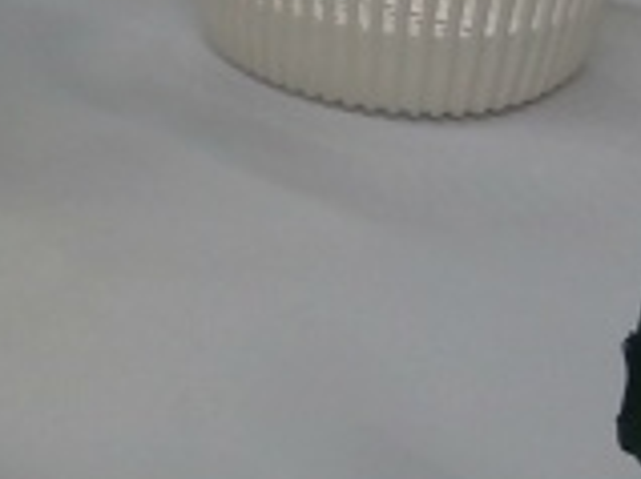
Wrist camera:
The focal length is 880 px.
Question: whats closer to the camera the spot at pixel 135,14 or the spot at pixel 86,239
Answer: the spot at pixel 86,239

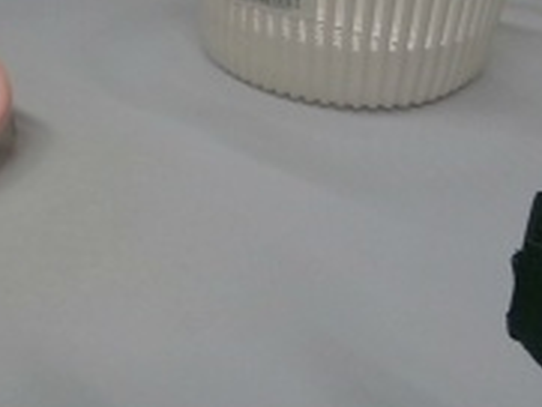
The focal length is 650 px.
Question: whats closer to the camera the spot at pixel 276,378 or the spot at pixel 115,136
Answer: the spot at pixel 276,378

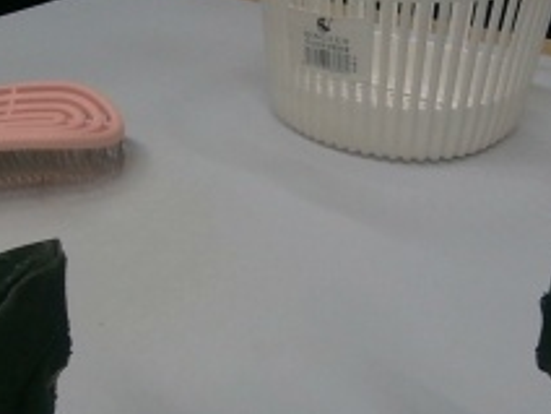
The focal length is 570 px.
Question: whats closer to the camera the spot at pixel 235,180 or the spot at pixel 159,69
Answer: the spot at pixel 235,180

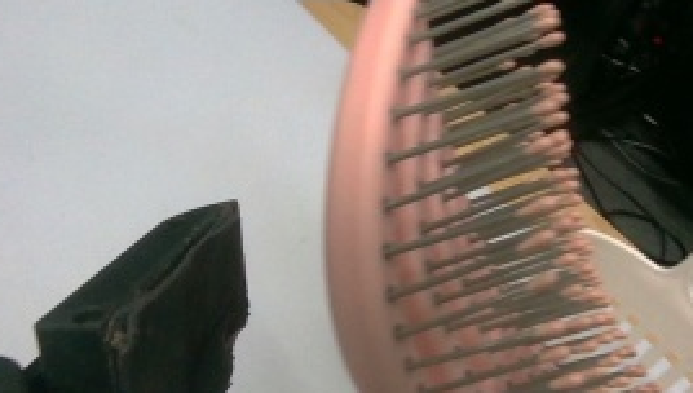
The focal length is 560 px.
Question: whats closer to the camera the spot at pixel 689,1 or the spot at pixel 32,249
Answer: the spot at pixel 32,249

